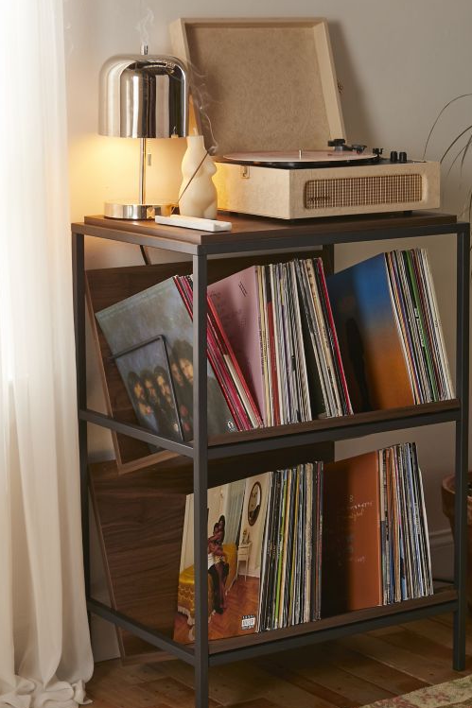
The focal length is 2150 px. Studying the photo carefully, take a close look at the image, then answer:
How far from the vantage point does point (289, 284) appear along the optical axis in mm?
4103

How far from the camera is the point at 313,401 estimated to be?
13.8ft

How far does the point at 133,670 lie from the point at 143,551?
27cm

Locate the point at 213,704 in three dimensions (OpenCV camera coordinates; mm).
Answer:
(-45, 696, 4277)

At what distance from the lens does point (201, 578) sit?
3941 mm

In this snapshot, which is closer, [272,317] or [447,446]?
[272,317]

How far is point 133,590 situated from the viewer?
448 cm

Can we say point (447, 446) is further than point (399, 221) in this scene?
Yes

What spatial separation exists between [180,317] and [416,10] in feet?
4.37

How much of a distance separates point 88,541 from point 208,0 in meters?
1.17

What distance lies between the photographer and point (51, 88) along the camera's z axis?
13.5 feet

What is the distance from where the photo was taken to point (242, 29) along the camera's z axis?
15.1ft

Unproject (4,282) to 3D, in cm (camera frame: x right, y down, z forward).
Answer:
(-44, -14, 413)

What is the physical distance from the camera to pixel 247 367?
4.11 metres

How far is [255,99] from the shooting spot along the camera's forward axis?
463 cm

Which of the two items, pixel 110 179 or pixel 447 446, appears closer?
pixel 110 179

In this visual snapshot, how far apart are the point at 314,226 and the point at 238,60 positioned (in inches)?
26.6

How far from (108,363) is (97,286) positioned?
0.16 metres

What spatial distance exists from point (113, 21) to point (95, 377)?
2.49 feet

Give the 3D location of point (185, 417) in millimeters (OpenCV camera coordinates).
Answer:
(-97, 122, 4160)

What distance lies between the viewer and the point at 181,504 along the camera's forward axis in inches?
180
